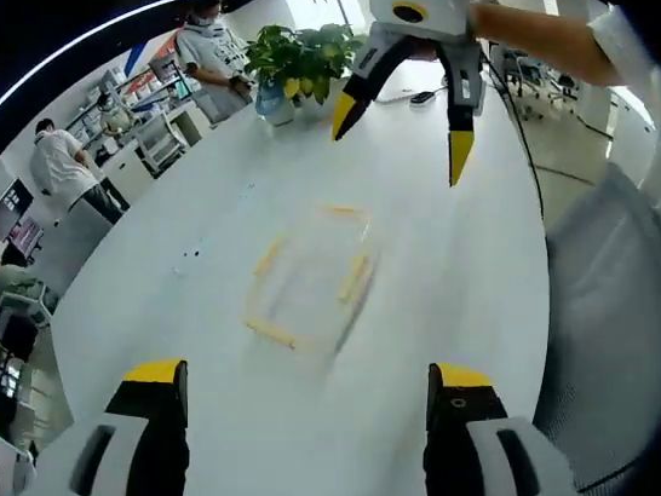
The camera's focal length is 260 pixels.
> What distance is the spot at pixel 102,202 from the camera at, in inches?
About 63.8 in from the camera.
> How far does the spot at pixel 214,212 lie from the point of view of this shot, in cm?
The camera is 53.9 cm from the spot at pixel 214,212.
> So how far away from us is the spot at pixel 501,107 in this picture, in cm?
Roughly 58.1 cm from the viewpoint.
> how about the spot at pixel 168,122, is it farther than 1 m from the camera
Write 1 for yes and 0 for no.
1
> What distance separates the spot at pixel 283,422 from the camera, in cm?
Roughly 23.5 cm from the viewpoint.
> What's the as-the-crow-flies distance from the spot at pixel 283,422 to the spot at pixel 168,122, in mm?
Looks like 3294 mm.
